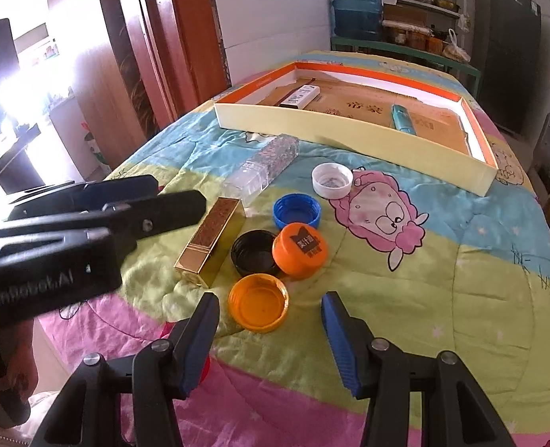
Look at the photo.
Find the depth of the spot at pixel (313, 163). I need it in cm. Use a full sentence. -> The camera is separated from the spot at pixel (313, 163) by 20.6 centimetres.
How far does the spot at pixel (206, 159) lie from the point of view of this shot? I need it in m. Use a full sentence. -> The distance from the camera to the spot at pixel (206, 159) is 0.225 metres.
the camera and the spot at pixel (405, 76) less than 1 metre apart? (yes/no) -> yes
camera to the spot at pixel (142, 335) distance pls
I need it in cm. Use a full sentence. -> The spot at pixel (142, 335) sits 11.8 centimetres from the camera.
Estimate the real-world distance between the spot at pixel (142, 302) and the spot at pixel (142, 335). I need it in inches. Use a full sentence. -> The 3D distance between the spot at pixel (142, 302) and the spot at pixel (142, 335) comes to 0.9 inches.
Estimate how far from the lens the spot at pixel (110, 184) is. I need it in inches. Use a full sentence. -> From the viewpoint of this photo, the spot at pixel (110, 184) is 5.0 inches away.
